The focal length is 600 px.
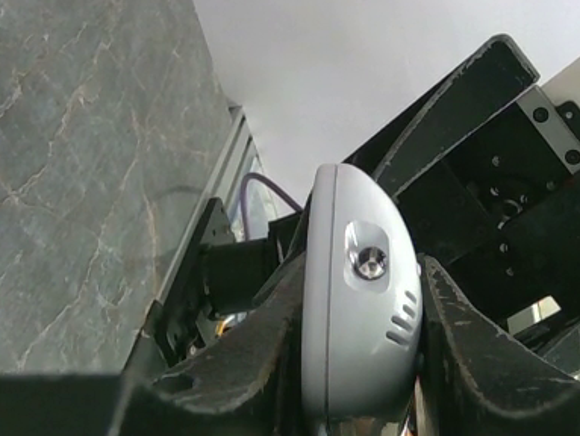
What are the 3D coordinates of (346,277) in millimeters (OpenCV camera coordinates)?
(9, 9, 91)

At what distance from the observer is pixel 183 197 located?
557 millimetres

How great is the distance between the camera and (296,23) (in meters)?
0.712

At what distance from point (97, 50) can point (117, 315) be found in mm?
187

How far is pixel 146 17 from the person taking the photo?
535 millimetres

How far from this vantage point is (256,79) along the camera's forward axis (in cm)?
76.2

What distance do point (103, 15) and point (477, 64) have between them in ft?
1.134

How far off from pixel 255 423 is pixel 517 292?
198mm

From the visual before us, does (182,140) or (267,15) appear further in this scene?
(267,15)

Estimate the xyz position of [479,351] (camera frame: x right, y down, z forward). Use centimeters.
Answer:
(2.7, 1.9, 8.4)

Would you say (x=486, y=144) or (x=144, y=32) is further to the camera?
(x=144, y=32)

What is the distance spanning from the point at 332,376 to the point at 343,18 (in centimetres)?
67.5

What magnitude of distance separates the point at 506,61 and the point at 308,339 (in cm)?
14.6

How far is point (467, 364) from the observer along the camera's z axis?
3.09 inches

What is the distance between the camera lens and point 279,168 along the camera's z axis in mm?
845

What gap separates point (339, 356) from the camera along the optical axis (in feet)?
0.284

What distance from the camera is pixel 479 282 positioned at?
0.244 metres

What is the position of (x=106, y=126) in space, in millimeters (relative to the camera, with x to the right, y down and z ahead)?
(-128, -65, 439)

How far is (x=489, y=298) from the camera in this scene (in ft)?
0.800

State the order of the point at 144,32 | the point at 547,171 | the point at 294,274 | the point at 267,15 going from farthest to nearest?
1. the point at 267,15
2. the point at 144,32
3. the point at 547,171
4. the point at 294,274

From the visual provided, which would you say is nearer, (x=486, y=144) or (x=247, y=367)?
(x=247, y=367)

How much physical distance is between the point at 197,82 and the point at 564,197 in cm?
49.1

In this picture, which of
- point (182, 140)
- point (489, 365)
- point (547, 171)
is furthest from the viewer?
point (182, 140)
